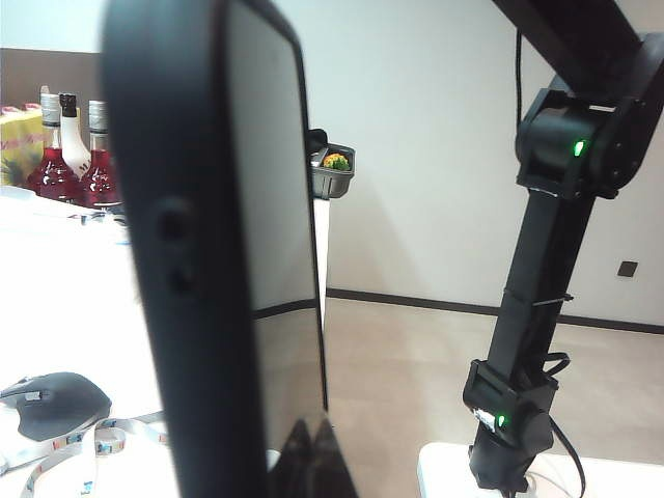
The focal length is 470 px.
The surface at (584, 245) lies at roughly 2.262 m from the camera.
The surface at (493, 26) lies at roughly 1.958 m from the camera.
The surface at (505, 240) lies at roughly 2.292 m from the camera.
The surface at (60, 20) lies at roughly 1.958 m from the camera.
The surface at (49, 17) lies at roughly 1.955 m from the camera.
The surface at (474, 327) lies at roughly 2.364 m from the camera.
